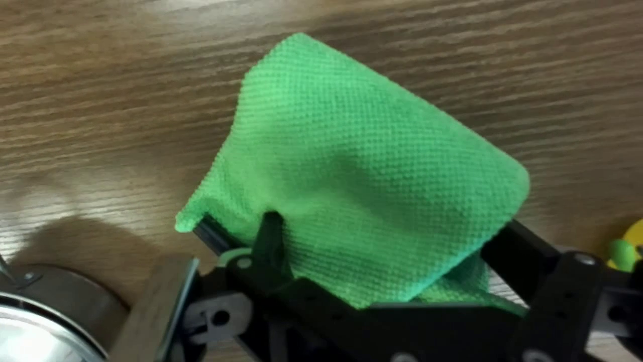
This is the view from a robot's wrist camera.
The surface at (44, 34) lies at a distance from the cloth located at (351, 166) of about 13.3 centimeters.
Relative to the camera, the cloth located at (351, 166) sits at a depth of 12.6 centimeters.
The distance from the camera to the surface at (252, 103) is 13.6 centimeters.
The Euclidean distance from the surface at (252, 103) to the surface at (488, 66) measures 9.2 centimeters.
